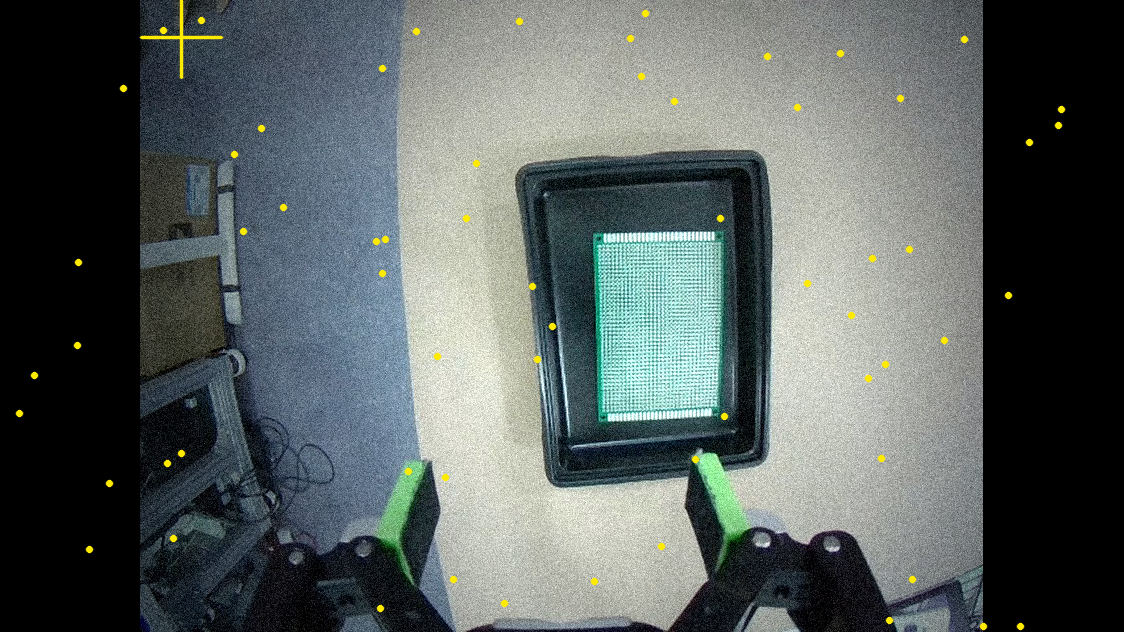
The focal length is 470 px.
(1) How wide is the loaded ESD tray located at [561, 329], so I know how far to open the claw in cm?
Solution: 13 centimetres
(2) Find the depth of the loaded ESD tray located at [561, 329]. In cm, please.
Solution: 29 centimetres
